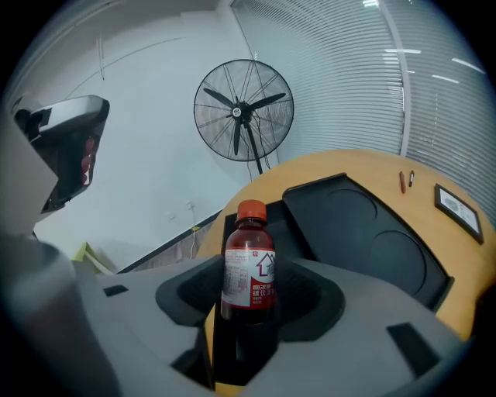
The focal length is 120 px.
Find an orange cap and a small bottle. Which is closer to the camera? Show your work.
Orange cap: pixel (249, 208), depth: about 10.7 cm
Small bottle: pixel (249, 292), depth: about 7.7 cm
Comparison: 7.7 < 10.7
Closer to the camera: small bottle
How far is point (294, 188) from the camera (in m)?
0.210
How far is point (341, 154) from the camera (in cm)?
46.0
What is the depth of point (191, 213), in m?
1.203
